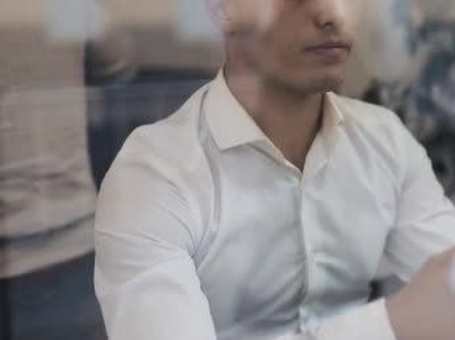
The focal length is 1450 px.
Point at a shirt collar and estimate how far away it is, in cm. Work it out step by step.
Location: (243, 125)
Edge pixels: (205, 114), (342, 122)
Size in the image = √((342 - 205)² + (122 - 114)²) = 137 px
True size ≈ 15.0 cm
Depth = focal length · true size / size in the image = 1450 · 15.0 / 137 = 158.8 cm
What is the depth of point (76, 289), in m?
1.584
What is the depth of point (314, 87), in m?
1.610
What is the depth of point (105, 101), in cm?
154.0
